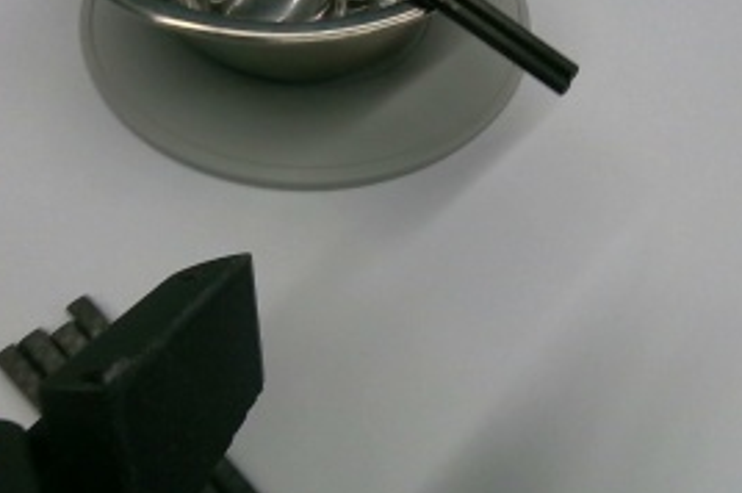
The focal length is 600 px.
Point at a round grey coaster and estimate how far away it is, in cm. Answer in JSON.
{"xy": [350, 131], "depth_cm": 19.6}
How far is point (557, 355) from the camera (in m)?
0.173
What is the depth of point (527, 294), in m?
0.181
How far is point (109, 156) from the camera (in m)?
0.186
